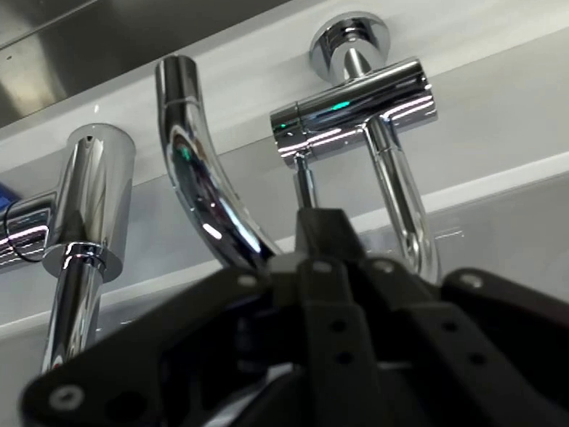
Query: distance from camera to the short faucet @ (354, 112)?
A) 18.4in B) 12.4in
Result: B) 12.4in
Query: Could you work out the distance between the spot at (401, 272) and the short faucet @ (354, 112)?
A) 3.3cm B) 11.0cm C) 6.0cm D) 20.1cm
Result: D) 20.1cm
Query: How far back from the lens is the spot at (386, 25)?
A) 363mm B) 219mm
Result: A) 363mm
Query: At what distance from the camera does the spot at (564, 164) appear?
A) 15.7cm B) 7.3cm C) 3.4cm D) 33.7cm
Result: D) 33.7cm
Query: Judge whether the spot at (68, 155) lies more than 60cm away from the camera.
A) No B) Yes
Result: A) No
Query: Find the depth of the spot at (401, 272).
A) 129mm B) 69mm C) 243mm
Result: A) 129mm
